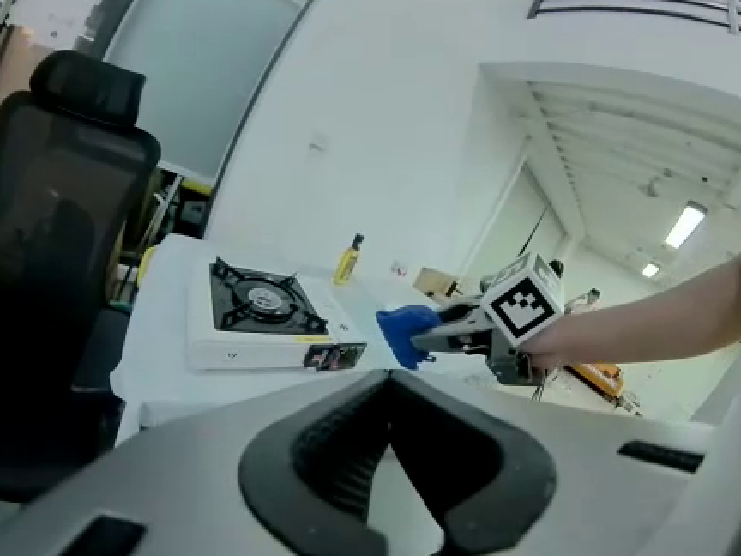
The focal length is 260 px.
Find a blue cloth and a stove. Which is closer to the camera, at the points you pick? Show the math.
Blue cloth: pixel (407, 321), depth: about 34.3 cm
Stove: pixel (249, 320), depth: about 40.2 cm
Depths: 34.3 < 40.2
Closer: blue cloth
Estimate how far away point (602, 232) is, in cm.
403.4
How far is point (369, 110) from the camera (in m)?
1.414
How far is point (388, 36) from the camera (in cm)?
126.1
